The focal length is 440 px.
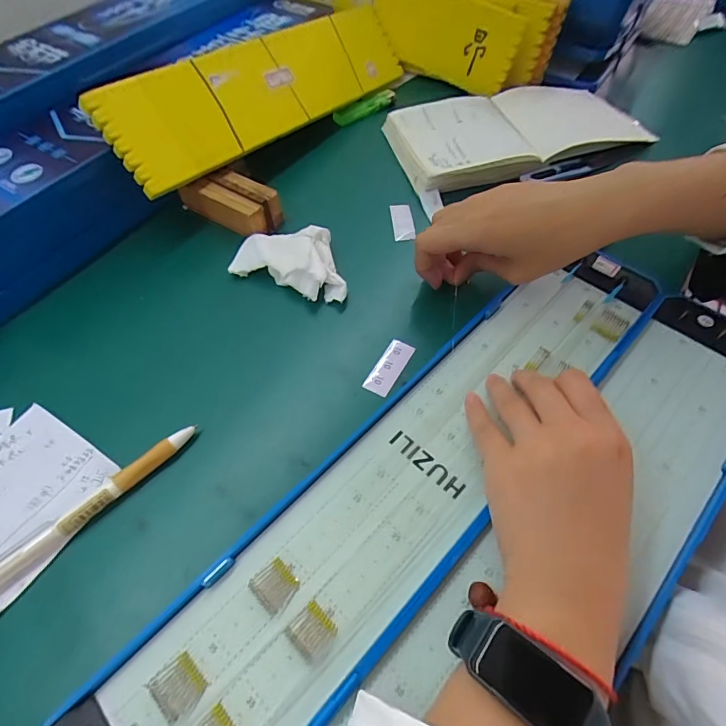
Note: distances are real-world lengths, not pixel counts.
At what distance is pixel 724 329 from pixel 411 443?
9.31 inches

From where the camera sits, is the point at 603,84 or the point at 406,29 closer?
the point at 603,84

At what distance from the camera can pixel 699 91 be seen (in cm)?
62.3

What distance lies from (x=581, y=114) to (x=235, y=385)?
0.48 meters

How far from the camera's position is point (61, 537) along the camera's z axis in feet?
0.81

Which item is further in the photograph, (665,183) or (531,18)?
(531,18)

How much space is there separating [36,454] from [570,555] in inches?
12.37

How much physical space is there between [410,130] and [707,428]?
379 mm

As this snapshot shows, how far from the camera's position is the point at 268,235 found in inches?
14.91

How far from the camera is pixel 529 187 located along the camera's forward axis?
11.63 inches

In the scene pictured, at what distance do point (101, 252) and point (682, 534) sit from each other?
18.39 inches

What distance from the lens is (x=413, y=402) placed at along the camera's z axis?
29.0 cm

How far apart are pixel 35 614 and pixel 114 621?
0.05 meters

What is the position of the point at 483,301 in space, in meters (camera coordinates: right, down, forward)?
(0.101, -0.051, 0.365)

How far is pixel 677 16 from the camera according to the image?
58.9cm

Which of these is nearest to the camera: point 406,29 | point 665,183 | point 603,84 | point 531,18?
point 665,183

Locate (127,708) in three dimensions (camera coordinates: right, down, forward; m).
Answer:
(-0.111, 0.162, 0.205)

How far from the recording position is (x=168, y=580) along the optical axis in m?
0.34

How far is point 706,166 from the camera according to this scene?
0.27 m

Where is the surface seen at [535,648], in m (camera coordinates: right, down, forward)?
(0.068, 0.112, 0.171)

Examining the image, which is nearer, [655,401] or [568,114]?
[655,401]

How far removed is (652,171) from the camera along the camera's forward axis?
27.1 centimetres

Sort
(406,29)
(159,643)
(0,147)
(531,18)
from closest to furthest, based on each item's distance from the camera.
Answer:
(159,643)
(0,147)
(531,18)
(406,29)
